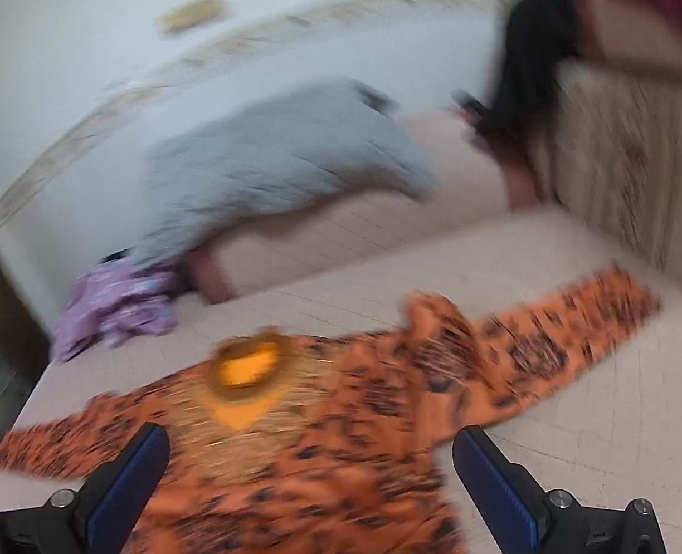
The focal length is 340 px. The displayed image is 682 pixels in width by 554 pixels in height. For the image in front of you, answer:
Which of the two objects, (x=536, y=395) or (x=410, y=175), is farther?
(x=410, y=175)

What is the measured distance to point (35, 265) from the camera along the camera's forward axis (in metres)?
0.969

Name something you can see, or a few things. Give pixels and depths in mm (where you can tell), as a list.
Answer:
- grey blanket (280, 165): 620 mm
- striped beige cushion (648, 175)

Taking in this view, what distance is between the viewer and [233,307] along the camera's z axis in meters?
0.608

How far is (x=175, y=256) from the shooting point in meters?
0.689

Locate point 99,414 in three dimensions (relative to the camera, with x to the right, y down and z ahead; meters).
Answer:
(-0.370, 0.202, 0.401)

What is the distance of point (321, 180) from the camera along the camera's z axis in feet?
2.120

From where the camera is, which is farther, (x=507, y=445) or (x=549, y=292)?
(x=549, y=292)

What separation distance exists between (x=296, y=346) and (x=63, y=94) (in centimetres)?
111.4

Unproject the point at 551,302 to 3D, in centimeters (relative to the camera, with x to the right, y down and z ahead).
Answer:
(27.5, 2.4, 38.6)

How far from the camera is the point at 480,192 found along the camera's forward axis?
2.313ft

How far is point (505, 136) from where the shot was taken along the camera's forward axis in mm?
708

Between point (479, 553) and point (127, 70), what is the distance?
1.238 meters

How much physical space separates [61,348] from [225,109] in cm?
77.6

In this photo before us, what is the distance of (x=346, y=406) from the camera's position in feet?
1.052

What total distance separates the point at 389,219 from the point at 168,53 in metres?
0.784

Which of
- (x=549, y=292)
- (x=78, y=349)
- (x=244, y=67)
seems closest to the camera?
(x=549, y=292)

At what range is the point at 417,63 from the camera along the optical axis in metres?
0.834
